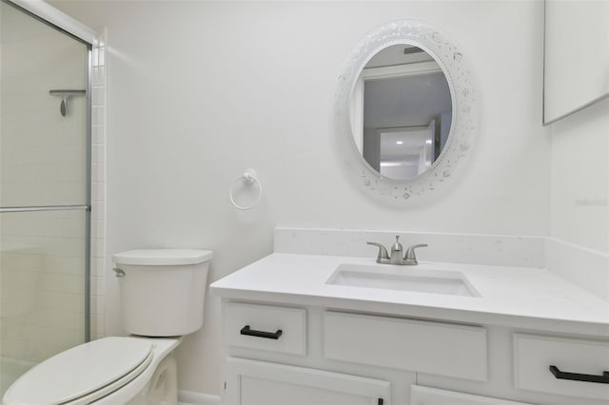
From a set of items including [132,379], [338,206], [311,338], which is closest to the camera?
[311,338]

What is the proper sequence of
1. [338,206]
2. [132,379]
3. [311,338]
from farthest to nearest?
[338,206]
[132,379]
[311,338]

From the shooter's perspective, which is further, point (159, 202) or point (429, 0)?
point (159, 202)

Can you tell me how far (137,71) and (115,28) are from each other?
292 mm

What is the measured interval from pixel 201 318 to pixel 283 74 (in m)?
1.24

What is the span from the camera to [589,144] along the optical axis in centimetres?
102

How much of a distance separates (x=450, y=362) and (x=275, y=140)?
1134mm

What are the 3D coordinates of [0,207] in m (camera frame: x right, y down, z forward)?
(-1.32, 0.02, 1.43)

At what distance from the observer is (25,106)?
1519 millimetres

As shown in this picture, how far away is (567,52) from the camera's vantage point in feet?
3.51

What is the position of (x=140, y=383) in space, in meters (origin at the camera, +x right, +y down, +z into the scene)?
(-0.61, 0.67, 1.22)

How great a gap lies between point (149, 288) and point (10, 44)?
1.24 metres

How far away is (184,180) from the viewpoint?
1.68 metres

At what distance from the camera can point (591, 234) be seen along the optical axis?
0.99 meters

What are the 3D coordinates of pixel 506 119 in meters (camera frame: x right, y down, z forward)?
(0.79, -0.33, 1.29)

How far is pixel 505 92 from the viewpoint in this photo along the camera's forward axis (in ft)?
4.24

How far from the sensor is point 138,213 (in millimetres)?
1751

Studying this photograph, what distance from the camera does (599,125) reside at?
961 mm

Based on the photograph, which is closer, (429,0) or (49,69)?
(429,0)

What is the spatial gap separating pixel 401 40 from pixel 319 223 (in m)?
0.86

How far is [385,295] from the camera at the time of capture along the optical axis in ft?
2.92

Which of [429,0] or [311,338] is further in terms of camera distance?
[429,0]

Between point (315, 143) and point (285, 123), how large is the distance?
0.57 feet
